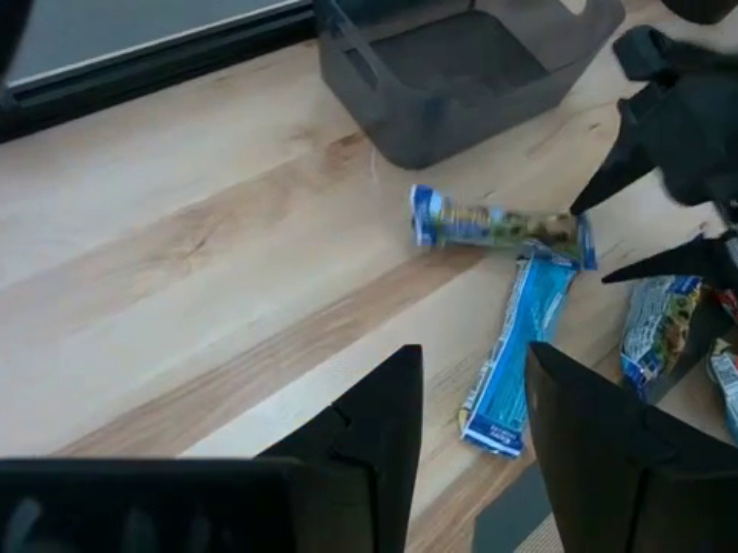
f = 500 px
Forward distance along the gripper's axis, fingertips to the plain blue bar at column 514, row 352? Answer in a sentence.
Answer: That'd be 16.2 centimeters.
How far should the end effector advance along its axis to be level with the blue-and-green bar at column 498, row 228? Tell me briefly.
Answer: 22.3 centimeters along the approach axis.
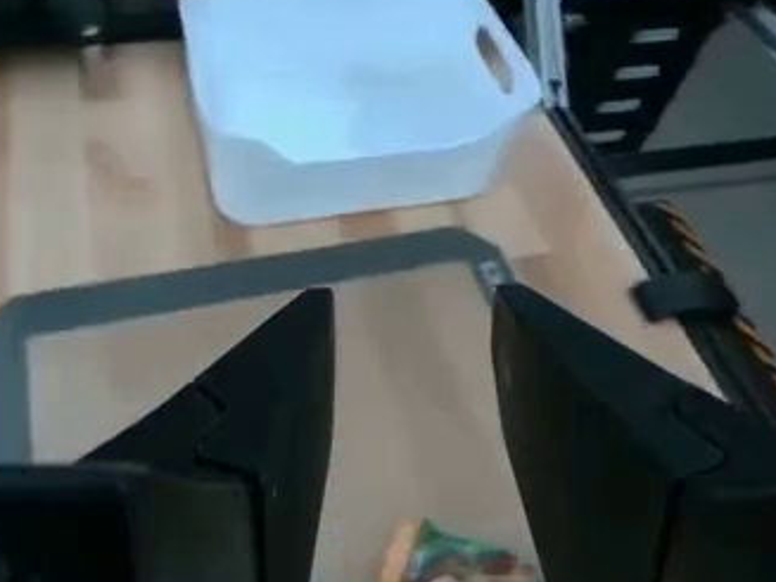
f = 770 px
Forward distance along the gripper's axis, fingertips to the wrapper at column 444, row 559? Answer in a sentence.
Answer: That'd be 15.7 centimeters.
